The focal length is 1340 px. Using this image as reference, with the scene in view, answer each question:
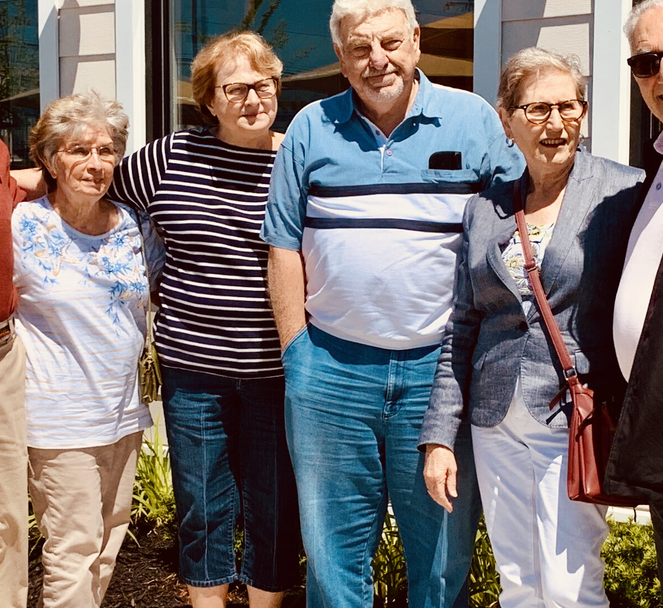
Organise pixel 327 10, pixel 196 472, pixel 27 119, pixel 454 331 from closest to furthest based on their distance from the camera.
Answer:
1. pixel 454 331
2. pixel 196 472
3. pixel 327 10
4. pixel 27 119

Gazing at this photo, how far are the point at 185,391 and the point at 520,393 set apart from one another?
1166 mm

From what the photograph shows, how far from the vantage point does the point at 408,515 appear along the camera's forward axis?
3.62m

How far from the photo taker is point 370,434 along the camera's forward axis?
11.9ft

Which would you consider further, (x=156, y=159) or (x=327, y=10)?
(x=327, y=10)

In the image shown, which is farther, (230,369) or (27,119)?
(27,119)

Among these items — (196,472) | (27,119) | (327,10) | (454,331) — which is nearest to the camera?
(454,331)

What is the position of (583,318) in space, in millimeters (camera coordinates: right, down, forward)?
(603, 35, 3194)

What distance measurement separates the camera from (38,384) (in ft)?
12.9

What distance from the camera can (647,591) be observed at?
413 cm

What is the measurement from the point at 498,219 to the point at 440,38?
2.42 metres

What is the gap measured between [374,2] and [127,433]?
1.49m

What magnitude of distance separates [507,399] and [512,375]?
6cm

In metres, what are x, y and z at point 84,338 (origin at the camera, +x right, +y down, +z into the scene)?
(-0.72, 0.10, 3.92)

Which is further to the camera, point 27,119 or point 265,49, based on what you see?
point 27,119

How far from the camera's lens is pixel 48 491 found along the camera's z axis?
13.0 feet

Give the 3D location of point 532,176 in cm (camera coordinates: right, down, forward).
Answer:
(50, -31, 332)

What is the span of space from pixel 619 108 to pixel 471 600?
1893 mm

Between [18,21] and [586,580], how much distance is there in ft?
16.9

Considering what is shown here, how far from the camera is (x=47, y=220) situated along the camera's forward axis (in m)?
3.92

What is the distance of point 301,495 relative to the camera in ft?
12.1

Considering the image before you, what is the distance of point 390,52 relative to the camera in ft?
11.5

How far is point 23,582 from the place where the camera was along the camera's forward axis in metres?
4.00
